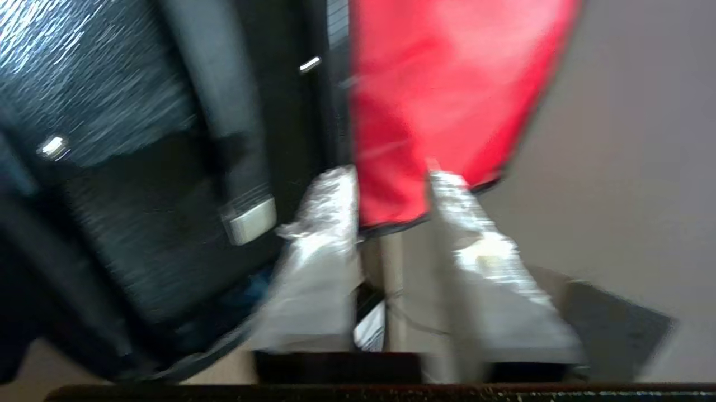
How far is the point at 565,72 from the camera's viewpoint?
0.312 meters

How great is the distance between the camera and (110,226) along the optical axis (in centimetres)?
17.9

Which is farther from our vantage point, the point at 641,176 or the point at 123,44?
the point at 641,176

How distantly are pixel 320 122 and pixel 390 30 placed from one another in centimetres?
7.8

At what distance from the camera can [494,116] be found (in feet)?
1.025

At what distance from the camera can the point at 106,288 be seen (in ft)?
0.620

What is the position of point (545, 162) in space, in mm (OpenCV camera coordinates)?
(185, -40, 359)

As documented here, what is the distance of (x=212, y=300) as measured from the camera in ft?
0.810

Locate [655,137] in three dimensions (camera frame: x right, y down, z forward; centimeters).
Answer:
(23.8, -5.2, 28.7)

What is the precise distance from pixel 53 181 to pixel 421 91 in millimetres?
227

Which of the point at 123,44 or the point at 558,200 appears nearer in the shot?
the point at 123,44

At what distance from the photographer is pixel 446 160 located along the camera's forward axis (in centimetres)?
31.6

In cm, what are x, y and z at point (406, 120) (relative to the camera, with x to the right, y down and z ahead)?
(3.5, -6.4, 28.0)

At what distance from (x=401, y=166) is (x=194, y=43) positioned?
0.581 feet

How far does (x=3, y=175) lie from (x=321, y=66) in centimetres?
17.0

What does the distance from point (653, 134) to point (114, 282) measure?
392 mm

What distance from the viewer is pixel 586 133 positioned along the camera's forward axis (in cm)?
32.1

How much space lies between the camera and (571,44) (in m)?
0.300

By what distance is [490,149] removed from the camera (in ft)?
1.091

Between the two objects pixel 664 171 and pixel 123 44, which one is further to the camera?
pixel 664 171
